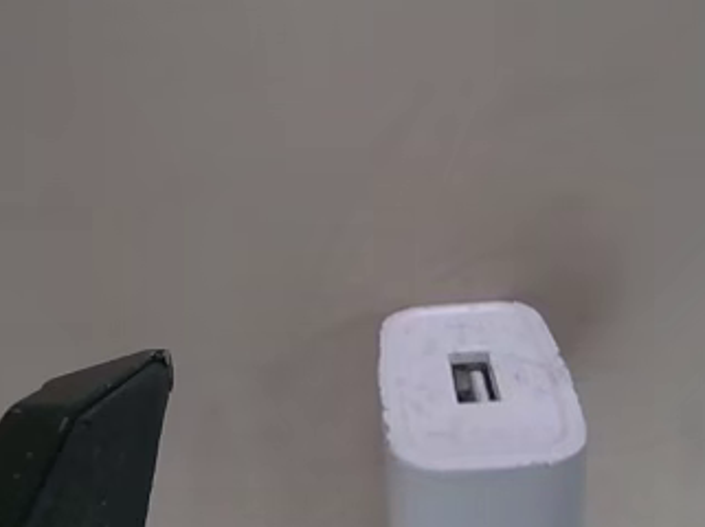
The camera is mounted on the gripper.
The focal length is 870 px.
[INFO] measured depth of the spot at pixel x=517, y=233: 5 inches.
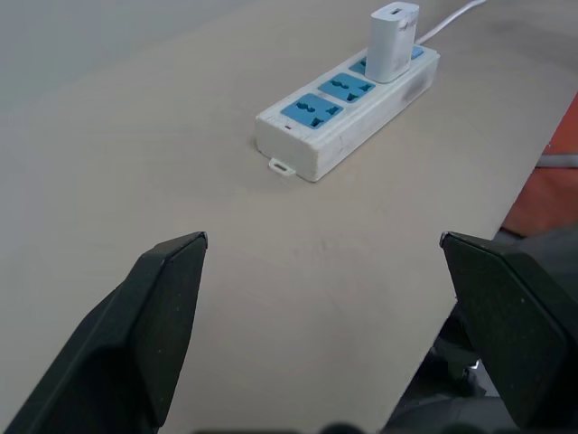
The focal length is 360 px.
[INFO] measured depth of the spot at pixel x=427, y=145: 11 inches.
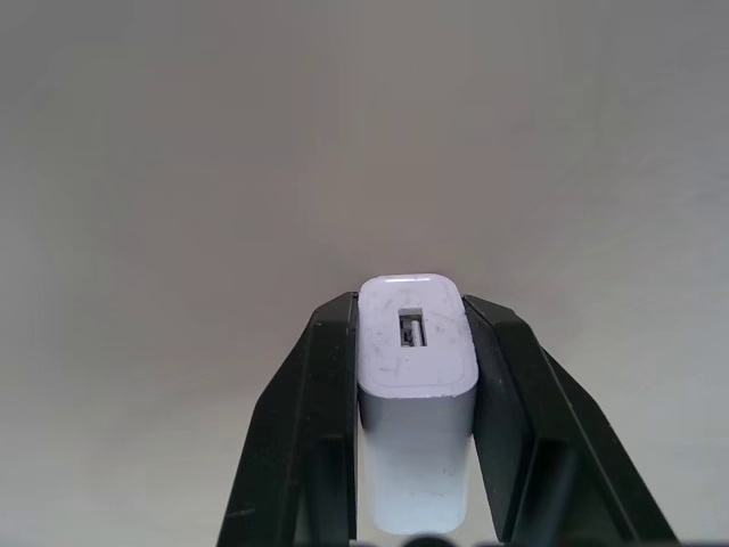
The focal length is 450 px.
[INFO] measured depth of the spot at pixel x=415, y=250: 4 inches.
